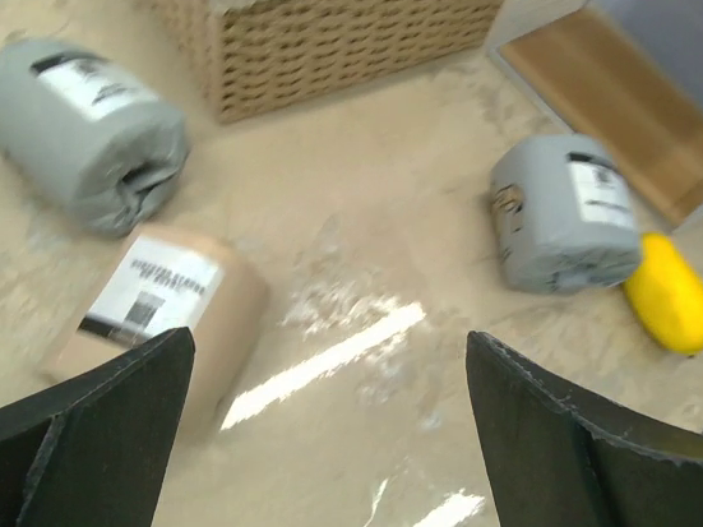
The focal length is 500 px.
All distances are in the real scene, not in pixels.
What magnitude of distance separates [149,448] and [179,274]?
0.190m

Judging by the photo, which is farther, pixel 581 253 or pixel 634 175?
pixel 634 175

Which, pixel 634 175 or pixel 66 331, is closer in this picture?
pixel 66 331

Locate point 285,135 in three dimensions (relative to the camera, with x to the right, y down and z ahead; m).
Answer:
(-0.065, -0.125, 0.488)

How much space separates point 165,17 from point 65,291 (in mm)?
289

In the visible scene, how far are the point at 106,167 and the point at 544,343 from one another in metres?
0.386

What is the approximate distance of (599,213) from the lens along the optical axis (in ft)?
1.301

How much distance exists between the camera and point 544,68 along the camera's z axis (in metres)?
0.593

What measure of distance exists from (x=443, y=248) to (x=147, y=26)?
1.252 feet

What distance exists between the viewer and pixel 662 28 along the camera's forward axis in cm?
63.4

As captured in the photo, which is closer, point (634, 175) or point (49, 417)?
point (49, 417)

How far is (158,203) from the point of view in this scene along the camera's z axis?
15.85 inches

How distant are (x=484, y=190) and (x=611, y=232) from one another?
0.146 metres

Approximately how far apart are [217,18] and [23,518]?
374 millimetres

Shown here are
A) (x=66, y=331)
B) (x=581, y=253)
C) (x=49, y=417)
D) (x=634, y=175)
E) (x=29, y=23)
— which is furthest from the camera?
(x=634, y=175)

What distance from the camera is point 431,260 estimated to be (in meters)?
0.461

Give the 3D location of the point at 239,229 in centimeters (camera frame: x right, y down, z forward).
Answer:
(-9.8, -3.0, 43.5)

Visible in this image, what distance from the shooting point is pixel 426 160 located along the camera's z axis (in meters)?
0.512

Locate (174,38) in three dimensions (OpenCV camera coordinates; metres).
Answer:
(-0.178, -0.226, 0.497)

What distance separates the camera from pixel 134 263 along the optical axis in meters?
0.299

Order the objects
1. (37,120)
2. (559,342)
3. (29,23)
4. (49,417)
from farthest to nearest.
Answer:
(29,23), (559,342), (37,120), (49,417)

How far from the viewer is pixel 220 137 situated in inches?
18.60

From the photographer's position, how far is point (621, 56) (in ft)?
2.083
